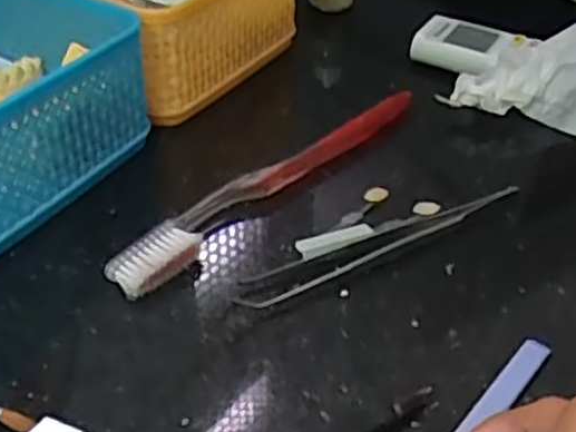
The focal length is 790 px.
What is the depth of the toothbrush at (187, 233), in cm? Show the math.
Edge pixels: (115, 284), (406, 91)
Actual size across the line of sight: about 15.9 cm
Apparent size = sqrt((406 - 115)^2 + (284 - 91)^2) = 349 px
Distance = focal length * actual size / apparent size = 790 * 15.9 / 349 = 36.0 cm
